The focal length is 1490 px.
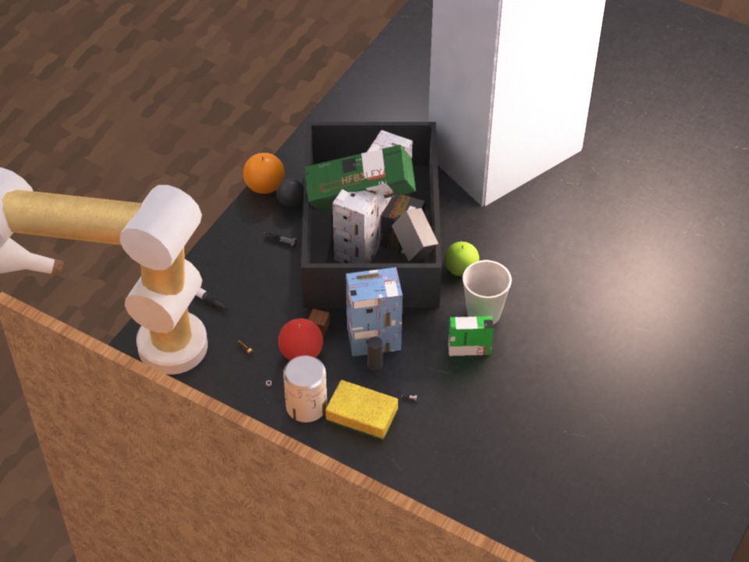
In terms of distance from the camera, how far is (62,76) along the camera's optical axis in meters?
4.60

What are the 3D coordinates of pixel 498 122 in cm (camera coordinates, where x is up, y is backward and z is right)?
(30.2, -284.0, 23.7)

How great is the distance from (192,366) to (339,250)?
0.37 metres

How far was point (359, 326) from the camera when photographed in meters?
2.71

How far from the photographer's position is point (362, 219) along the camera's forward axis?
278.4 centimetres

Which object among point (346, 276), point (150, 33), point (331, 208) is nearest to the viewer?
point (346, 276)

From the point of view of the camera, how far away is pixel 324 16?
4.77 meters

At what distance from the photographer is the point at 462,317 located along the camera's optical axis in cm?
272.7

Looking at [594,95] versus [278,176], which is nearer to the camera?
[278,176]

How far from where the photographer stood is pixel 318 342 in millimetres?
2726

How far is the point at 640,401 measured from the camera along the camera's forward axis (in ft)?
8.89

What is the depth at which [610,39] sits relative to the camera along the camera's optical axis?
332.6cm

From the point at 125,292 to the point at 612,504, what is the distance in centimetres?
187.5

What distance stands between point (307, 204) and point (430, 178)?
12.20 inches

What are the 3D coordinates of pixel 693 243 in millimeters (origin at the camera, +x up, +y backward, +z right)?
(73, -2947, 632)

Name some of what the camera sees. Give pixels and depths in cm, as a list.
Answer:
- cylinder (374, 353): 271.0 cm

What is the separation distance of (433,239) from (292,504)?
0.66 metres

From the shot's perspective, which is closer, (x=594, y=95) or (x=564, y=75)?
(x=564, y=75)
